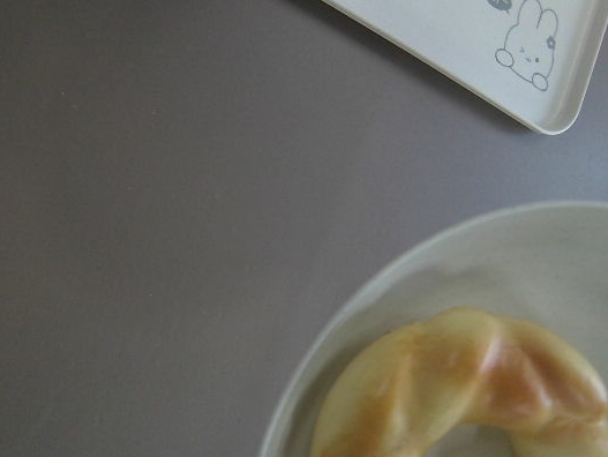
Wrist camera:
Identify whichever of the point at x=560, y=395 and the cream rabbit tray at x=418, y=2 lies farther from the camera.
the cream rabbit tray at x=418, y=2
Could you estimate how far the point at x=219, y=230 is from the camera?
approximately 33.1 cm
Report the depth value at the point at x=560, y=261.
approximately 19.6 cm
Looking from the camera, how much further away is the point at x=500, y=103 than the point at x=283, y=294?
approximately 5.8 cm
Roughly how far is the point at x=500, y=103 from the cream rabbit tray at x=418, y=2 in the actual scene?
approximately 9.9 cm
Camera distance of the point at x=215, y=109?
approximately 32.4 cm
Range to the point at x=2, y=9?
approximately 27.2 cm
